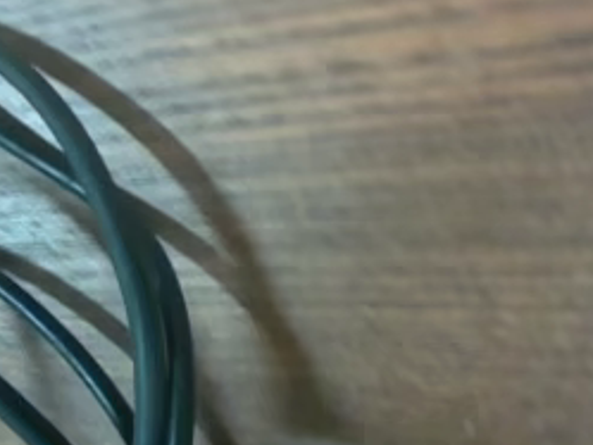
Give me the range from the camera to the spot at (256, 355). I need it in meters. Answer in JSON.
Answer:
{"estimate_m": 0.112}
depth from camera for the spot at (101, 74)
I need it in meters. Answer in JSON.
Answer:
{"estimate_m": 0.114}
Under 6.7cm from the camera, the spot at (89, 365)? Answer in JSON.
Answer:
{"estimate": false}
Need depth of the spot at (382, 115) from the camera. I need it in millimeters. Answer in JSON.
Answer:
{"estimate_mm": 105}
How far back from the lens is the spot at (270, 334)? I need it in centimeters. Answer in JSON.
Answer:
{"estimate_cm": 11.2}
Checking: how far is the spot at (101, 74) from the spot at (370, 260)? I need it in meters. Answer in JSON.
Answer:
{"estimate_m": 0.048}
